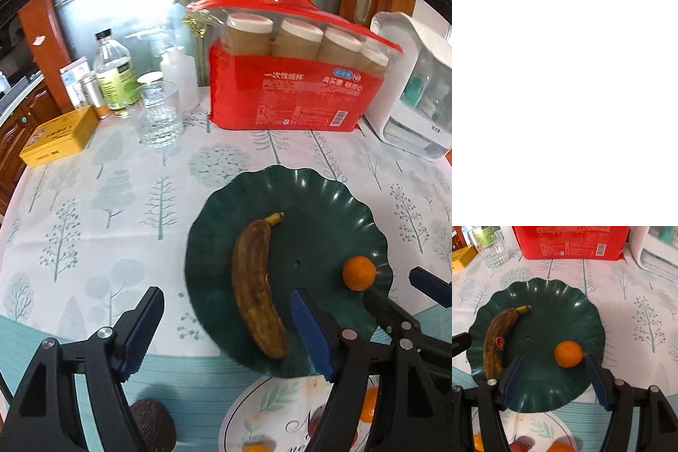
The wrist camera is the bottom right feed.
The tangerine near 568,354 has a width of 4.0 centimetres.
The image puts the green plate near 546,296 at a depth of 24.9 centimetres.
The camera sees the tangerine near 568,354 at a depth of 17.0 centimetres.
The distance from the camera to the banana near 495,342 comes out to 18.7 centimetres.
